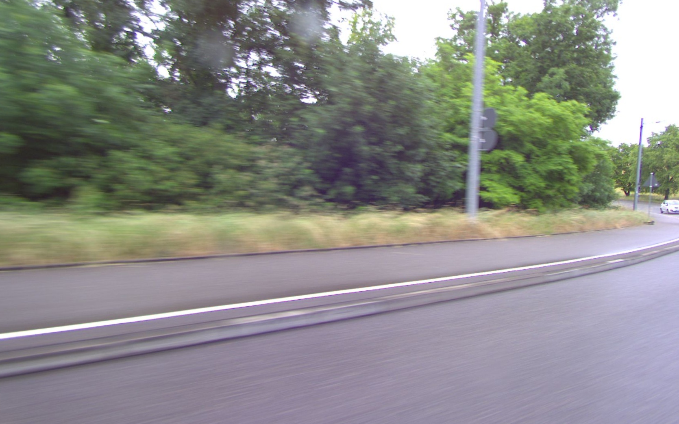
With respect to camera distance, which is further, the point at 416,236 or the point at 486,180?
the point at 486,180

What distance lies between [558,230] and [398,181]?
6.76 meters

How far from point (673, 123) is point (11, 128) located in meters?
92.1

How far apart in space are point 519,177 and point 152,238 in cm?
1436

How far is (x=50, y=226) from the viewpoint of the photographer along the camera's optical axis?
6.03m

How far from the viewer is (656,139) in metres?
69.9

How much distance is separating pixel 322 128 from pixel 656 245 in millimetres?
10915

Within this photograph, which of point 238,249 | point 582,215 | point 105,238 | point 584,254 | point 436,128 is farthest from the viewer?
point 582,215

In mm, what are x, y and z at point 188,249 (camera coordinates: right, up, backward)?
(-2618, -631, -7003)

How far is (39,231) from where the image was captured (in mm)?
6093

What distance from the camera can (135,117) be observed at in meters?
10.9

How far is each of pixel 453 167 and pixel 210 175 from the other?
804 centimetres

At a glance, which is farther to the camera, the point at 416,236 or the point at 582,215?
the point at 582,215

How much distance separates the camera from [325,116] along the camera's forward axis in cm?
1106

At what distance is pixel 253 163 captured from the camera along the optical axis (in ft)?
37.6

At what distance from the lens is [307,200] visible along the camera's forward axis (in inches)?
447

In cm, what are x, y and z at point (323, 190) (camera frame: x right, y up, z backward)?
(-50, 68, -1290)

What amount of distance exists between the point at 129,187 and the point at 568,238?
12.5 metres

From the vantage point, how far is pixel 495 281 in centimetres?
667

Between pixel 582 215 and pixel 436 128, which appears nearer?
pixel 436 128

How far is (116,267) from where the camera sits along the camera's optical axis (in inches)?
229

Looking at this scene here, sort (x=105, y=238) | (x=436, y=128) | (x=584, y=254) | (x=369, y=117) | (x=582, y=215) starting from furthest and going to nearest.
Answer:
(x=582, y=215) → (x=436, y=128) → (x=369, y=117) → (x=584, y=254) → (x=105, y=238)

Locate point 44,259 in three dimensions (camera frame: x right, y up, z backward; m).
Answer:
(-4.34, -0.67, -5.93)
